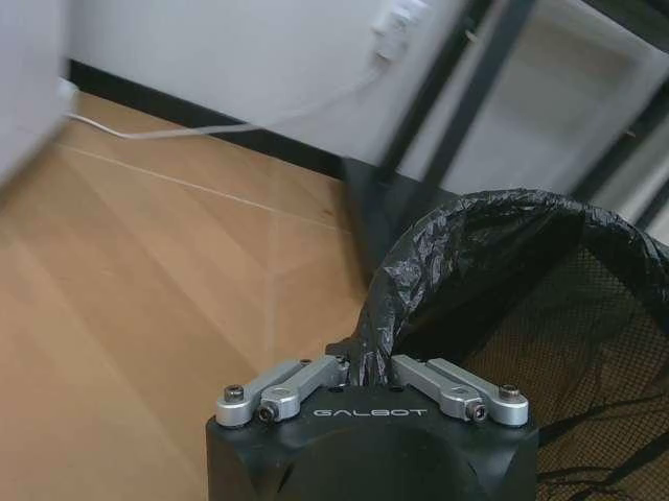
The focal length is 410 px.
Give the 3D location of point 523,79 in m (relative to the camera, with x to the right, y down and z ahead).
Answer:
(0.423, -0.402, 0.928)

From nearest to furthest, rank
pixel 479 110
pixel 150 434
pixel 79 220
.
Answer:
pixel 150 434
pixel 79 220
pixel 479 110

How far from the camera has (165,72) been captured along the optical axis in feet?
2.792

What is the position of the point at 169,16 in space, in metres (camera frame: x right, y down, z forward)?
(-0.324, -0.466, 0.788)

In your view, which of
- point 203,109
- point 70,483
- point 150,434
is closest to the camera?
point 70,483

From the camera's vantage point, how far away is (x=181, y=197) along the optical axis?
2.392 feet

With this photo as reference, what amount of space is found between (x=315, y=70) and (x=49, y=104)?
0.497m

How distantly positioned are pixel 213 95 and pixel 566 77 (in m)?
0.795

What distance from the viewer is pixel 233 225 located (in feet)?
2.401

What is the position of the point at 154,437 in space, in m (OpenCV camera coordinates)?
(-0.188, 0.187, 0.420)

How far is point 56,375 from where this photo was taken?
1.398 ft

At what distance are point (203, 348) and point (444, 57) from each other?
65.7cm

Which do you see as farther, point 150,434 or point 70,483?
point 150,434

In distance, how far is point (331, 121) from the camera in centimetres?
94.9

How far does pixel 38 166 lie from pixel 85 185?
0.073 meters

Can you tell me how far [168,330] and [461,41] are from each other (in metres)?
0.686

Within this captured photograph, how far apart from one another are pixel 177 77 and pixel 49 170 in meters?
0.344

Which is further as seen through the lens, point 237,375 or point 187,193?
point 187,193

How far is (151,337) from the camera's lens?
503 millimetres

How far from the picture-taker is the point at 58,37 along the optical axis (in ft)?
1.916

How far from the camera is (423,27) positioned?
0.840 m

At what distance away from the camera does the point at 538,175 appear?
1094 mm

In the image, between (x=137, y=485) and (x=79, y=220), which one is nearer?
(x=137, y=485)
